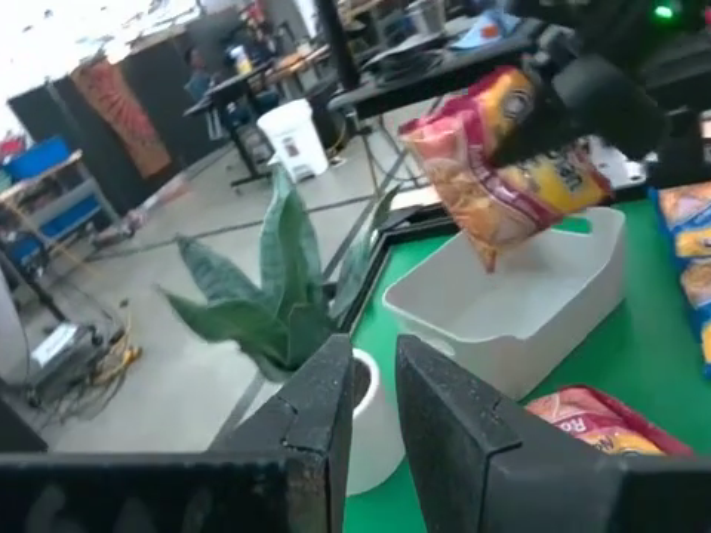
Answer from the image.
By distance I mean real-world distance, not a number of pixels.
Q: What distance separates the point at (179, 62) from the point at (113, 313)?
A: 126 in
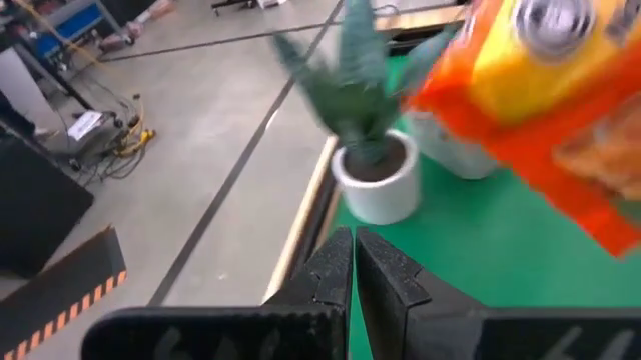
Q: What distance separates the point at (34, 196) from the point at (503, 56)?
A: 96 in
